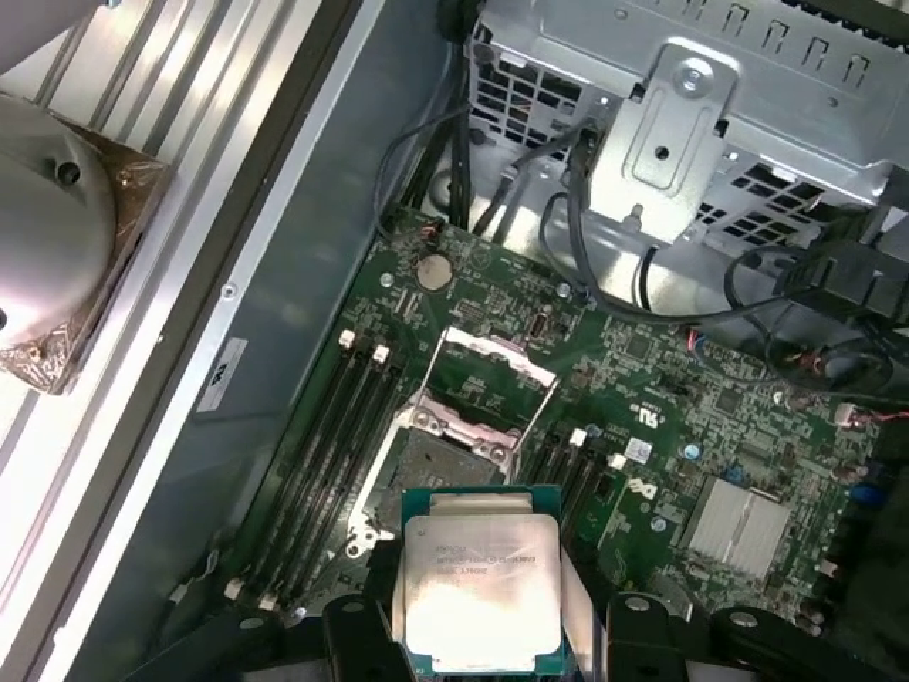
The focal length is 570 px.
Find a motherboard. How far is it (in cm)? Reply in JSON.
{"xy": [469, 370], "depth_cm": 31.9}
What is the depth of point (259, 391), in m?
0.256
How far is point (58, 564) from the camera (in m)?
0.168
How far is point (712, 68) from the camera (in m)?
0.245
